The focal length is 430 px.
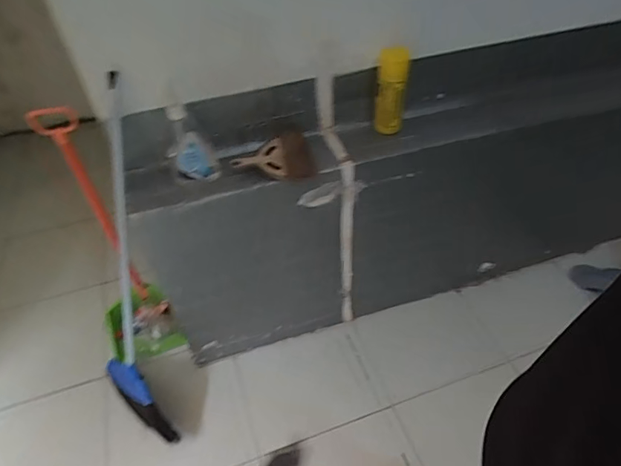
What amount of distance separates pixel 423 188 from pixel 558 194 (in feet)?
1.75

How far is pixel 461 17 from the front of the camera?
0.84 metres

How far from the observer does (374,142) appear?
101.7 cm

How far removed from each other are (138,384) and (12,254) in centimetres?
90.5

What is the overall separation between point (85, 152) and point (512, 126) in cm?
102.8

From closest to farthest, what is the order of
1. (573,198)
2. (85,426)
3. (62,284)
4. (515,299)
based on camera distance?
1. (85,426)
2. (573,198)
3. (515,299)
4. (62,284)

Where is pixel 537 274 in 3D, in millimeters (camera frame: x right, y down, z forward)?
(815, 151, 1554)

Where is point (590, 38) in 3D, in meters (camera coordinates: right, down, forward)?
(0.685, -0.478, 1.061)

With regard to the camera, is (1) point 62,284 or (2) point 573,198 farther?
(1) point 62,284

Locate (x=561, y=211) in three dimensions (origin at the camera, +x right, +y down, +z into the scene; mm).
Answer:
(820, -69, 1411)

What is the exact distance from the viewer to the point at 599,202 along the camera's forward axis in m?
1.42

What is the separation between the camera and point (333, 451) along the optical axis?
1.16 metres

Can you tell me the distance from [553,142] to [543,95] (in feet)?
0.48

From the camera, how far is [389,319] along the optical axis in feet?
4.83

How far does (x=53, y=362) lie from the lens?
1.55 meters

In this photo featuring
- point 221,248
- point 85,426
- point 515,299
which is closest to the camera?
point 221,248

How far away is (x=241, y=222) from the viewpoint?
1.01 meters

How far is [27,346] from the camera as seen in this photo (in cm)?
151.3

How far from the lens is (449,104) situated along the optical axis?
1.09 m

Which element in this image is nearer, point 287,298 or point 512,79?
point 512,79

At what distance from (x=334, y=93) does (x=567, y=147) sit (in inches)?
27.19

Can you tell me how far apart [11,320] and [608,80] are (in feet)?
6.38
